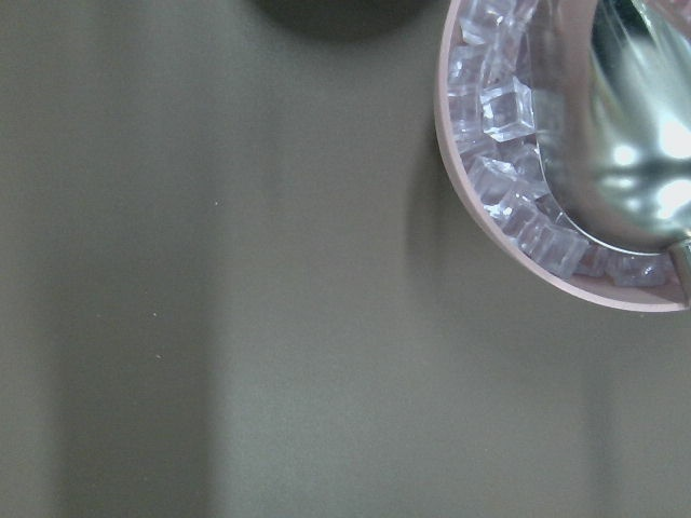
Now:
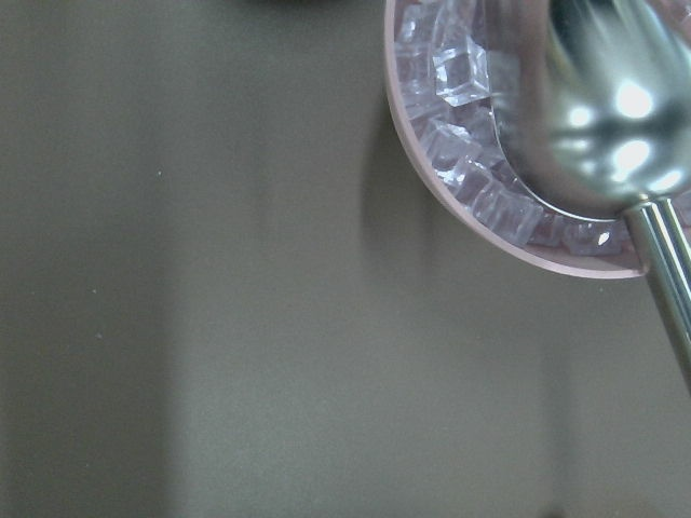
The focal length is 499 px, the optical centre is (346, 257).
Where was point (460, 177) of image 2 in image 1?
[506, 211]
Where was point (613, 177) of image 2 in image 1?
[659, 214]
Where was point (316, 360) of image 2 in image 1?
[362, 382]
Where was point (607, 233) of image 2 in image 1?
[651, 265]
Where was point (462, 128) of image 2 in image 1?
[508, 164]
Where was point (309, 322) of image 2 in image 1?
[355, 344]
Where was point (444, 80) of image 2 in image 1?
[490, 117]
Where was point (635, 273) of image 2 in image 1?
[680, 306]
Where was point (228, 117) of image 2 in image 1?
[280, 149]
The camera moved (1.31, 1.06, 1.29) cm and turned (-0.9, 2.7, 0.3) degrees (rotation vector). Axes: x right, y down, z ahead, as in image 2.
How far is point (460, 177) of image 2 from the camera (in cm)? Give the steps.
In image 1: (506, 211)
Lens distortion: small
With the camera's turn undone = (506, 211) rotated by (0.9, -2.7, -0.3) degrees = (480, 203)
Shift in y = 203 - 177 = 26 px
Pixels from centre = 203 - 257 = -54 px
Depth = (focal length * move down - pixels from centre * move ahead) / shift = (499 * 1.06 - (-54) * 1.29) / 26 = (528.94 - (-69.66)) / 26 = 598.6 / 26 = 23.0 cm
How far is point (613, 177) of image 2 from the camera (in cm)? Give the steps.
In image 1: (659, 214)
Lens distortion: small
With the camera's turn undone = (659, 214) rotated by (0.9, -2.7, -0.3) degrees = (627, 206)
Shift in y = 206 - 177 = 29 px
Pixels from centre = 206 - 257 = -51 px
Depth = (focal length * move down - pixels from centre * move ahead) / shift = (499 * 1.06 - (-51) * 1.29) / 29 = (528.94 - (-65.79)) / 29 = 594.73 / 29 = 20.5 cm
